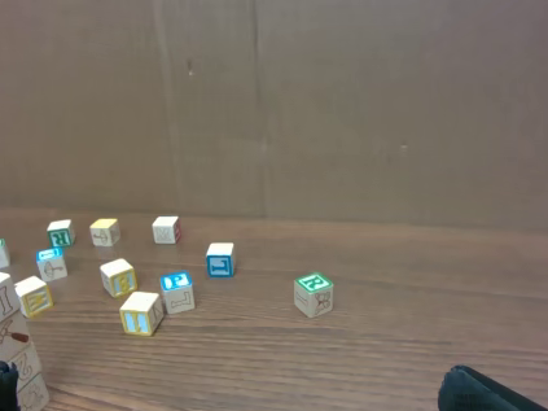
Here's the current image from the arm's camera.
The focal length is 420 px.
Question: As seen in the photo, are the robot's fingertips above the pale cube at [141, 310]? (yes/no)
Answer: No

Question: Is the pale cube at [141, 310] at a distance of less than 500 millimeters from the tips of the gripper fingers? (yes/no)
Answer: Yes

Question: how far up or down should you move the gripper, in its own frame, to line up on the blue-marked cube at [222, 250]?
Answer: Down 154 millimeters

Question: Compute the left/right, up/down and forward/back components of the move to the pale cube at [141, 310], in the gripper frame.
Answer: Left 94 millimeters, then down 161 millimeters, then forward 257 millimeters

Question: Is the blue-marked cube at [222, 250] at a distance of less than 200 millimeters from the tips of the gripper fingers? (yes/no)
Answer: No

